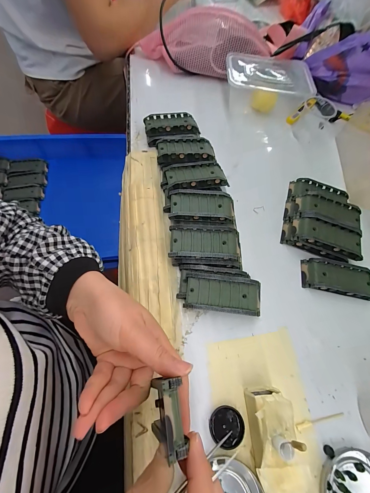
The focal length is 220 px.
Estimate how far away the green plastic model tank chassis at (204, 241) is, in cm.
29.9
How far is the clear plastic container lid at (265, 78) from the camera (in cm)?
43.0
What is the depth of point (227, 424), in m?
0.230
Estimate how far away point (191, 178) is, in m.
0.333
